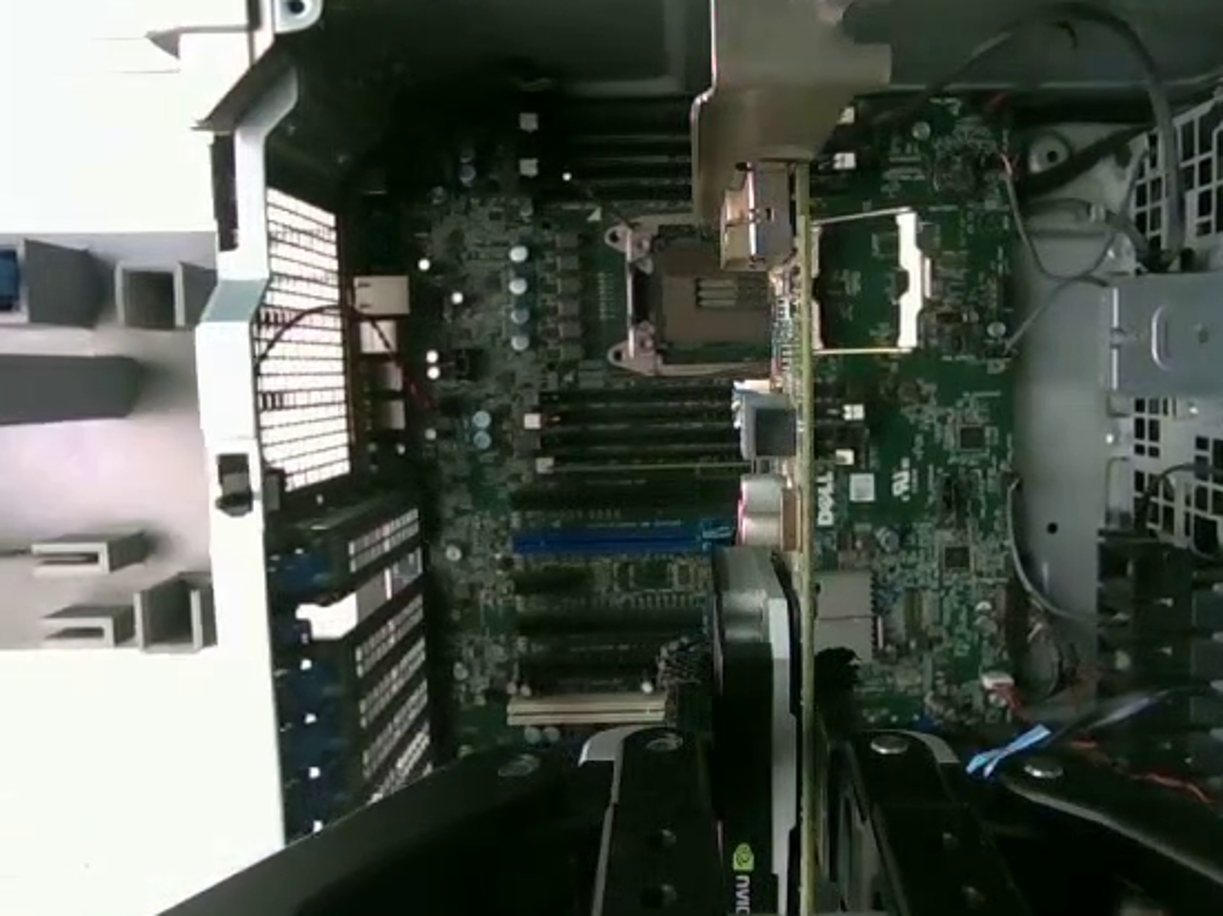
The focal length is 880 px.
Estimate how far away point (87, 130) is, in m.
0.423
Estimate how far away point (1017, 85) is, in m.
0.407
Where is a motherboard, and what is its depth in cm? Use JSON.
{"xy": [585, 350], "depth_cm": 41.6}
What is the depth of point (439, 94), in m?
0.394
